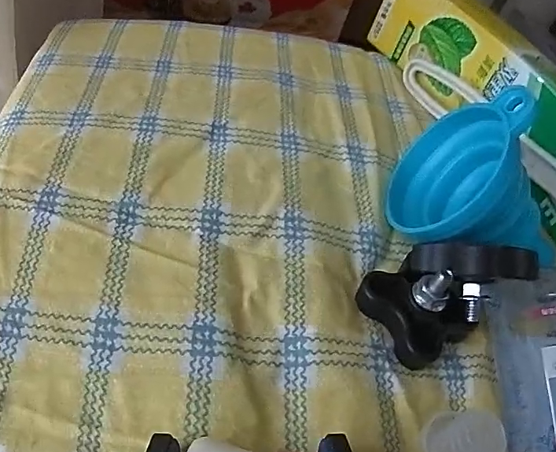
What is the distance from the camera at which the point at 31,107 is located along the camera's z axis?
0.621ft

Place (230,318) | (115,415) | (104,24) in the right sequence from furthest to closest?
1. (104,24)
2. (230,318)
3. (115,415)

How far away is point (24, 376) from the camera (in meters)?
0.120

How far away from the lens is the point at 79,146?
179mm

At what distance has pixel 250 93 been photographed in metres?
0.221

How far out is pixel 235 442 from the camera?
12.2 centimetres

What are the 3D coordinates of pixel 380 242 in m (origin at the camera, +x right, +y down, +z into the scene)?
(0.039, 0.005, 0.183)

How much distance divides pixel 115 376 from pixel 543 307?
141 mm

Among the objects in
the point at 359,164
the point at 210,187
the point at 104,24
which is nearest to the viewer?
the point at 210,187

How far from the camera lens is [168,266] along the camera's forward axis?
153 millimetres

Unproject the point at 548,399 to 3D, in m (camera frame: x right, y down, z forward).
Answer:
(0.087, 0.050, 0.130)

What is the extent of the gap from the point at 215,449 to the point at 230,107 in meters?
0.149

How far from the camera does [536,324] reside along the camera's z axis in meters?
0.146

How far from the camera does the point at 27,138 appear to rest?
0.177 meters

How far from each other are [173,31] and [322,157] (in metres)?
0.116

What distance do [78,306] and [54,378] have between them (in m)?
0.024

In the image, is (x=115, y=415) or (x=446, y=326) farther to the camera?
(x=446, y=326)

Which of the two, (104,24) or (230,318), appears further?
(104,24)

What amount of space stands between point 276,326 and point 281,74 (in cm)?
13.9

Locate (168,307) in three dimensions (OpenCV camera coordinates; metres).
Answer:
(-0.033, 0.024, 0.144)

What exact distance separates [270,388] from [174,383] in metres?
0.028

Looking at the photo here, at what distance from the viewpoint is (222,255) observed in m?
0.162

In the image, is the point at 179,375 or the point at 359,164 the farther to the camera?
the point at 359,164
